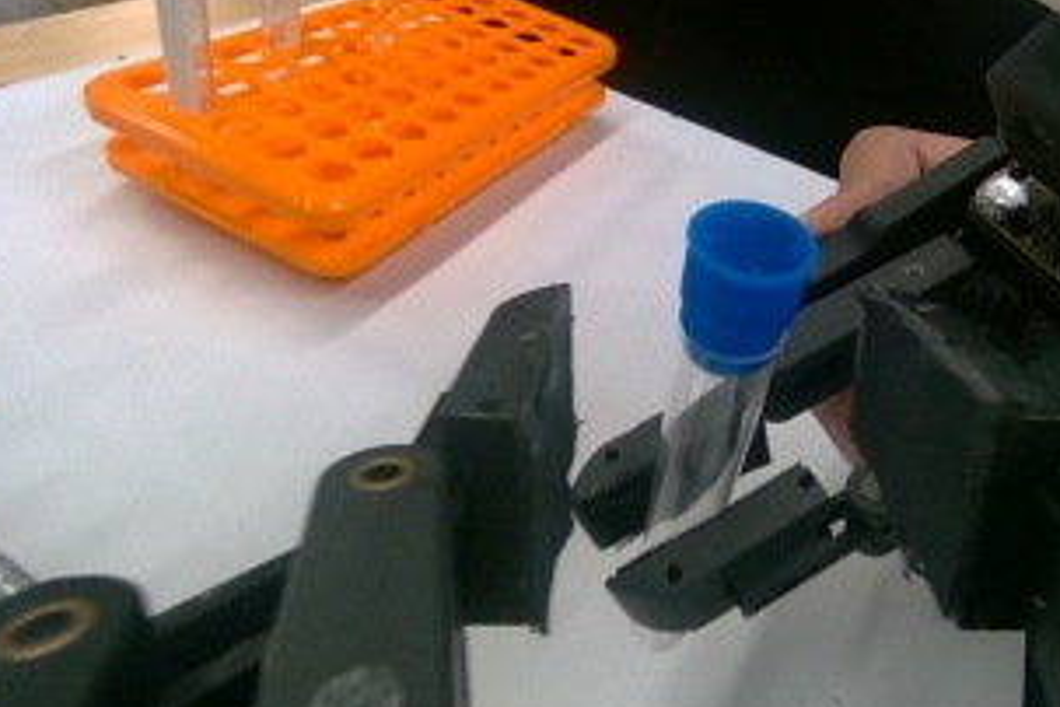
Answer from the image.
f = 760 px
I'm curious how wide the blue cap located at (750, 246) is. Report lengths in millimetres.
Somewhere near 15 millimetres.
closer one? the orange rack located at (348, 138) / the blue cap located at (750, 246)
Looks like the blue cap.
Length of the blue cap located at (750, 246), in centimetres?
Roughly 2.4 centimetres at its longest.
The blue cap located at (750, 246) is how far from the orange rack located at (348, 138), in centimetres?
Somewhere around 24.6 centimetres.
